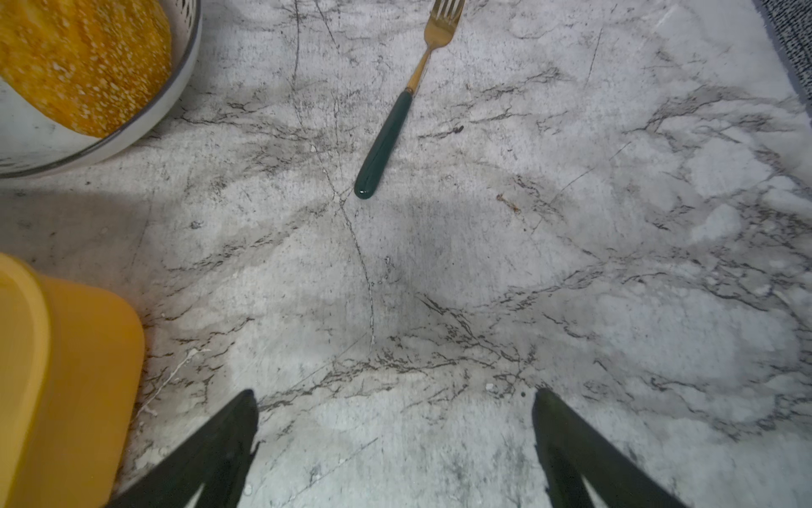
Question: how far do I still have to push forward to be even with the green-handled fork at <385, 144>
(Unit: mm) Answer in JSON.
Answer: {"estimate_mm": 148}

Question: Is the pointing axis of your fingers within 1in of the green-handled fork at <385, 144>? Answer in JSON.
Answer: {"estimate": false}

